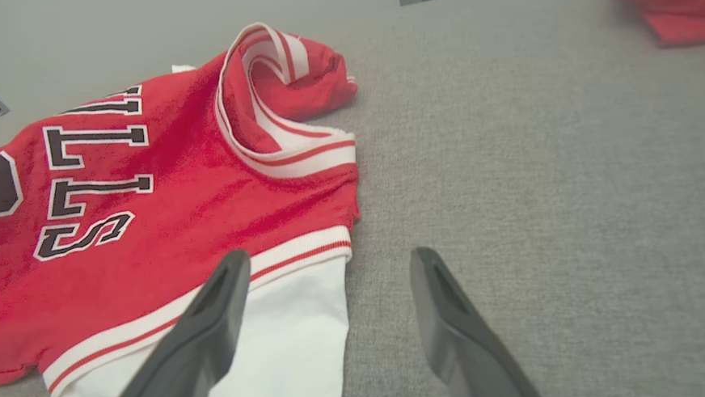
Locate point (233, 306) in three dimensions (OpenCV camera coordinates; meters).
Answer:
(-0.027, 0.024, 0.085)

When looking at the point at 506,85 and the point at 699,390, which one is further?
the point at 506,85

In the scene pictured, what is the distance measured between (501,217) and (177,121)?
200mm

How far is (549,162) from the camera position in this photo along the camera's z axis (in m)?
0.193

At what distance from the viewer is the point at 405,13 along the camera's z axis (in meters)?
0.365

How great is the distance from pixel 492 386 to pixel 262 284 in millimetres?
124

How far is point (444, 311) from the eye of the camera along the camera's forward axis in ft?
0.275

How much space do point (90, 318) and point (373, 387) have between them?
151 millimetres

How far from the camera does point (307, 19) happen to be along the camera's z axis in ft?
2.241

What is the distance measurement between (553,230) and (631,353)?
0.053 m

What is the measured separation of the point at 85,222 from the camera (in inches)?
9.67

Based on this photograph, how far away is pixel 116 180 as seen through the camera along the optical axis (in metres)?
0.246

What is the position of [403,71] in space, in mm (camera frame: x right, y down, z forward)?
(34, -86, 281)

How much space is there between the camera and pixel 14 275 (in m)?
0.234

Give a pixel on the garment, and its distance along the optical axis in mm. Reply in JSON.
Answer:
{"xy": [115, 209], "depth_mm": 249}

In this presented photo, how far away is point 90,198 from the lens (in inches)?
9.63

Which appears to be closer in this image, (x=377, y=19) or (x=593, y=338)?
(x=593, y=338)

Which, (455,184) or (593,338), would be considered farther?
(455,184)
